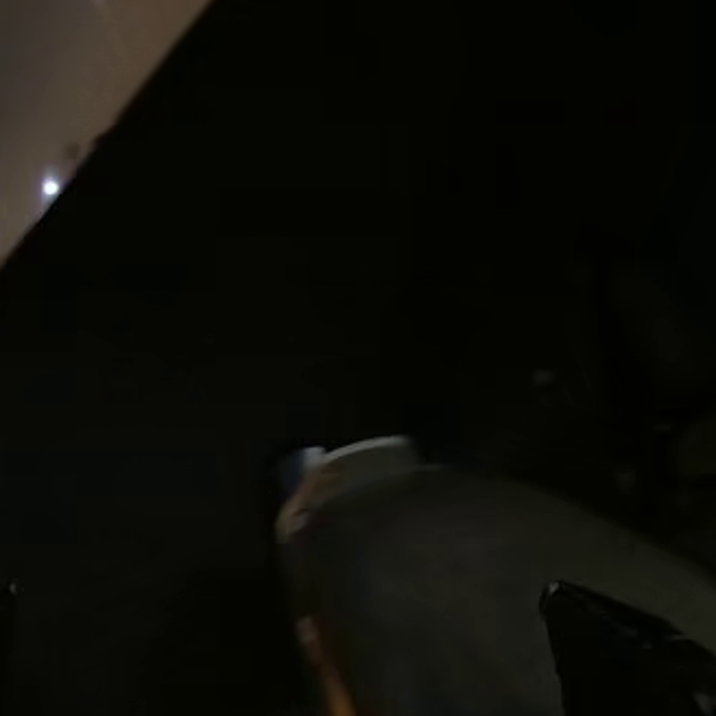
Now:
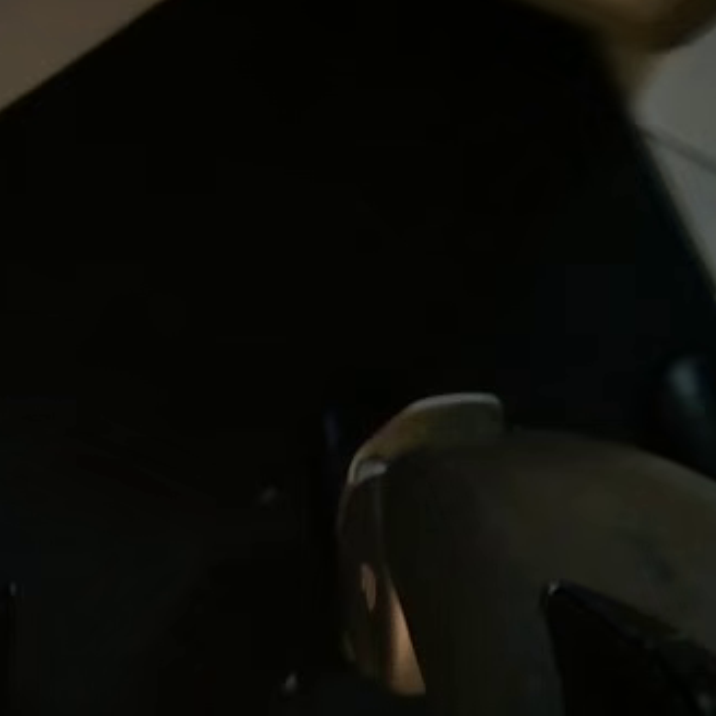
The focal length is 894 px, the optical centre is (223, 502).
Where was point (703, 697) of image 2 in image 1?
on the gripper
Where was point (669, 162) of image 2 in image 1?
out of view
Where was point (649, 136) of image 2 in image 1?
out of view
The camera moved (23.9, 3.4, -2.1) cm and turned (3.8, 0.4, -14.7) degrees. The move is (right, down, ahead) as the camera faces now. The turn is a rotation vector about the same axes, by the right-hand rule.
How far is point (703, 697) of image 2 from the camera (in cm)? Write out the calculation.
Same point in image 1: it moves with the camera, so can't triangulate
Depth by eye ≈ 8.2 cm
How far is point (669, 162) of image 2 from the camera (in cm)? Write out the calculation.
Same point in image 1: out of view, so can't triangulate
Depth by eye ≈ 60.5 cm
